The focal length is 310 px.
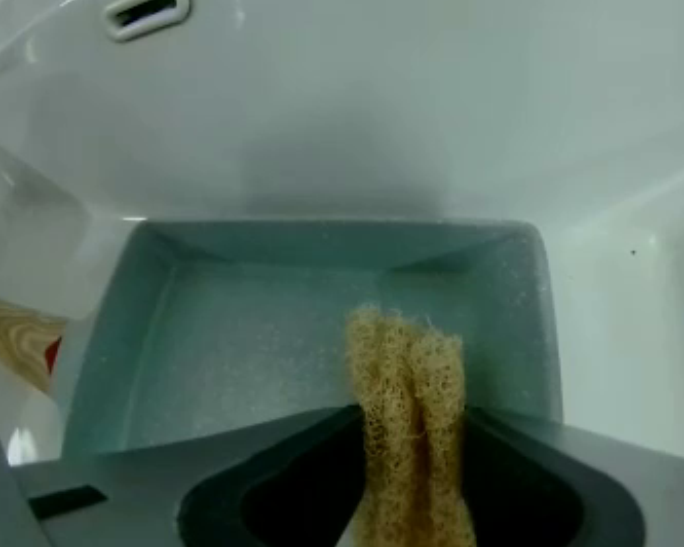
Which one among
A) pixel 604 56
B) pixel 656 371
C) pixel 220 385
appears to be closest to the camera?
pixel 604 56

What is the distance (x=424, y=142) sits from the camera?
0.114 metres

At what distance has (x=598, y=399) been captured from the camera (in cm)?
9.7

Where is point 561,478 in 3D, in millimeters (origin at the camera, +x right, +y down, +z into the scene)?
(43, 44, 47)

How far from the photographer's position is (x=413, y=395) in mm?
101

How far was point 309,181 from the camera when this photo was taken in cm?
14.8

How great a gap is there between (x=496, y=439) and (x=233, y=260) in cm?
14.4

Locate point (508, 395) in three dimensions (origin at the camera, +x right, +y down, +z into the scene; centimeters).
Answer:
(5.4, 4.3, 9.1)

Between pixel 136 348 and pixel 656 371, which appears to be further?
pixel 136 348

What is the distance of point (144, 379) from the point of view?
0.163 metres

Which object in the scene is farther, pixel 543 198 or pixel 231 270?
pixel 231 270

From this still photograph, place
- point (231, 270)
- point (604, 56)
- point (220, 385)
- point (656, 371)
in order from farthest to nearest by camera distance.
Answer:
point (231, 270)
point (220, 385)
point (656, 371)
point (604, 56)

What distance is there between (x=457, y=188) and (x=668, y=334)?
12.2 cm

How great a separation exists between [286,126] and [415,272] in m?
0.086

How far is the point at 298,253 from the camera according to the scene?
147 millimetres

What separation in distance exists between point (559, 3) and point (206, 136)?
15.7 cm

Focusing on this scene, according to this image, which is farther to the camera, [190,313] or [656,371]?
[190,313]

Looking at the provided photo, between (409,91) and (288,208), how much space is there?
89 mm

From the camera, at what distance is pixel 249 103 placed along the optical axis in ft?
0.410

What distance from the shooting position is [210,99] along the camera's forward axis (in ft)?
0.422

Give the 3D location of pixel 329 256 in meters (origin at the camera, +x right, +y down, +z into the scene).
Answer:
(-0.006, -0.008, 0.143)

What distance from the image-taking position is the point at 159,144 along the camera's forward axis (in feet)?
0.520

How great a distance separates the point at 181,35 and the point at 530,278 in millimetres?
168
